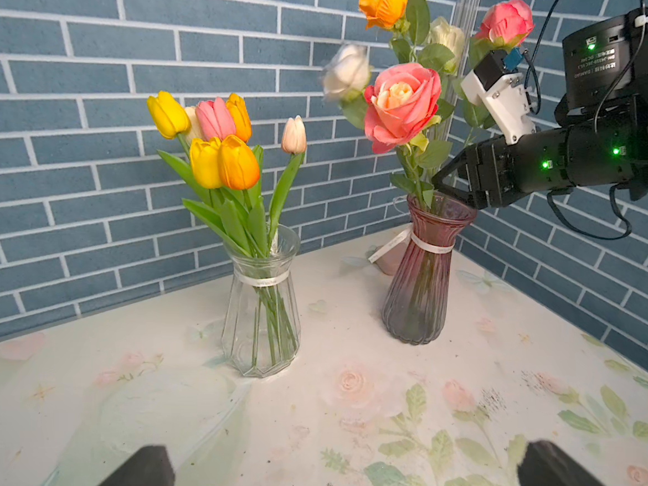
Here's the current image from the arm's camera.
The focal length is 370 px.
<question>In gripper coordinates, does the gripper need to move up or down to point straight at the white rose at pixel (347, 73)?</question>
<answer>up</answer>
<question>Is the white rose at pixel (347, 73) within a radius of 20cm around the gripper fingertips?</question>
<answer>no</answer>
